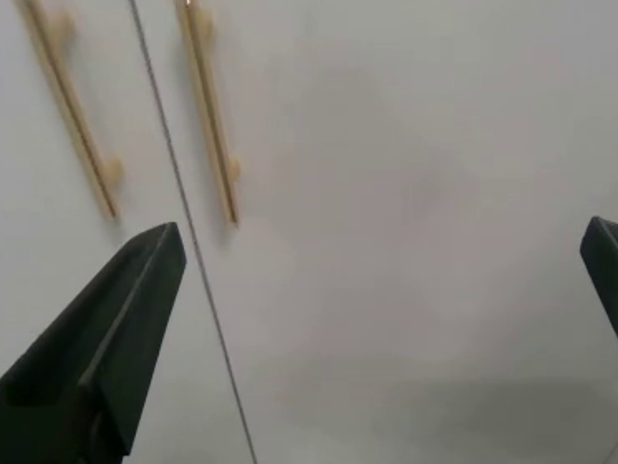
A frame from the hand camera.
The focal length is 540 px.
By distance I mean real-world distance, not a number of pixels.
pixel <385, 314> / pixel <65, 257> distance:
10 inches.
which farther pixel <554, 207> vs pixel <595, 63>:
Pixel <554, 207>.
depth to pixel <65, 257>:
17 inches.
